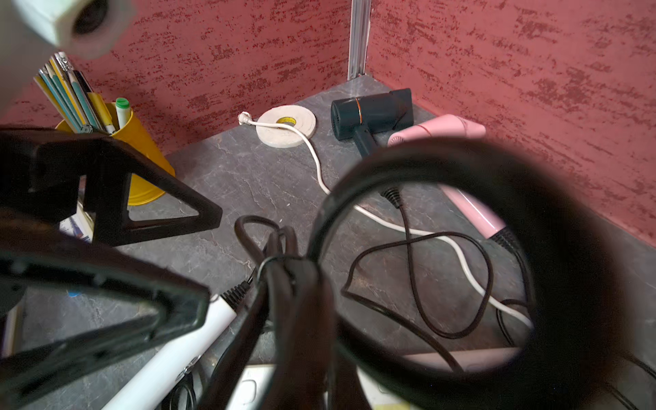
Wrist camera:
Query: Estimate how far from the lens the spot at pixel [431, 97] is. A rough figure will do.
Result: 0.52 meters.
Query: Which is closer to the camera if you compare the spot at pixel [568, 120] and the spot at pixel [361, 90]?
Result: The spot at pixel [568, 120].
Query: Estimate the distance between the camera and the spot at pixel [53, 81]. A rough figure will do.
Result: 0.28 meters.
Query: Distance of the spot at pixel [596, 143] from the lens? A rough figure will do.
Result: 0.33 meters.
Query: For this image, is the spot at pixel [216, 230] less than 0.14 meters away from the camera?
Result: No.
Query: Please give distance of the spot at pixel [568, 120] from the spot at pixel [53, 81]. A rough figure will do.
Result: 0.70 meters.
